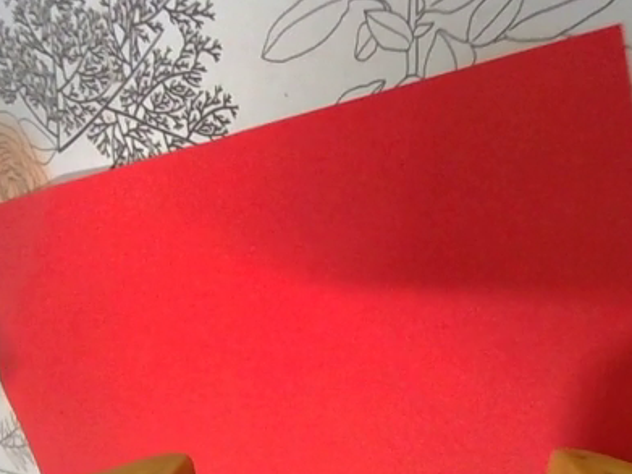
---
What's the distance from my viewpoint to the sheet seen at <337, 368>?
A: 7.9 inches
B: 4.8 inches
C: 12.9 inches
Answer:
B
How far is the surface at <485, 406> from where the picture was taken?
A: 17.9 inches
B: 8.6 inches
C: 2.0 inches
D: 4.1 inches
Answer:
D
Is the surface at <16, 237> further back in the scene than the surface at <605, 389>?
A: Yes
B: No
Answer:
A
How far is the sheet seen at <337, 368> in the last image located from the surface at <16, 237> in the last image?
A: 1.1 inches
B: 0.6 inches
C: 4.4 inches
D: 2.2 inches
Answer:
C
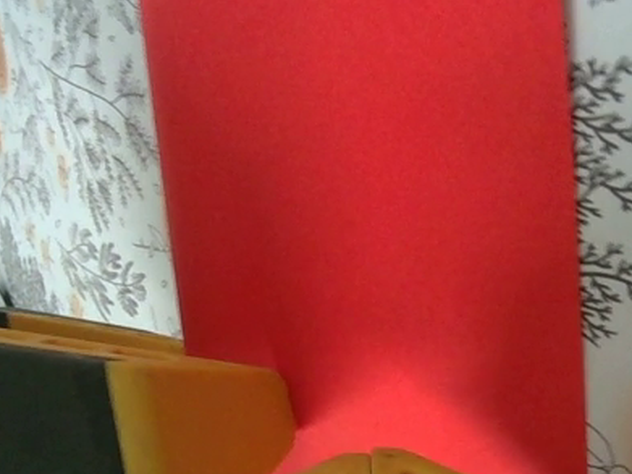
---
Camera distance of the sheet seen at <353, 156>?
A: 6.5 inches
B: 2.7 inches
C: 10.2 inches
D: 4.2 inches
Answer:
D
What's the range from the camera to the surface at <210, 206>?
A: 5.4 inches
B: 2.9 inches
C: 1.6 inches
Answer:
A
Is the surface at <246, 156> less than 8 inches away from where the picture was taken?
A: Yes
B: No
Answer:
A
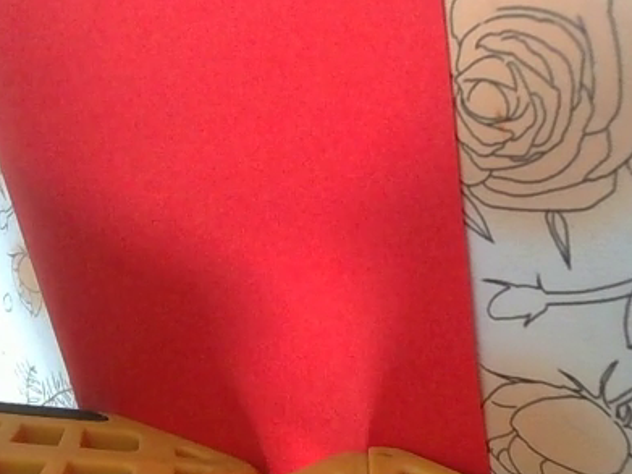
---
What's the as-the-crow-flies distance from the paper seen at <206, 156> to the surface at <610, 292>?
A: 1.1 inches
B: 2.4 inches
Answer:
B
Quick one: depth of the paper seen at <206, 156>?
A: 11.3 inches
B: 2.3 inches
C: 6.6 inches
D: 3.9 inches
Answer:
D
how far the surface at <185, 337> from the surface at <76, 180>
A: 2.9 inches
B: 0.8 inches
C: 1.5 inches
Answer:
C
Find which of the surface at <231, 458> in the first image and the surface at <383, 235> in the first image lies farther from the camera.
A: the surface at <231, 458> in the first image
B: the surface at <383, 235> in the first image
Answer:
A
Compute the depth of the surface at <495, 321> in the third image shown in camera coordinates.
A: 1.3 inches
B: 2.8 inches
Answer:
B
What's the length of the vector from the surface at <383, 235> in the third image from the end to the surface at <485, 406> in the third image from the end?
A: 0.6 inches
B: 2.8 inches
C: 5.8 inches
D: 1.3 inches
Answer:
D
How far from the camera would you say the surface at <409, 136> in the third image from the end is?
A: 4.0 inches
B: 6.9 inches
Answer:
A
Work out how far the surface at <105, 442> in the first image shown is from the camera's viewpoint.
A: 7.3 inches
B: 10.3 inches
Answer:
A
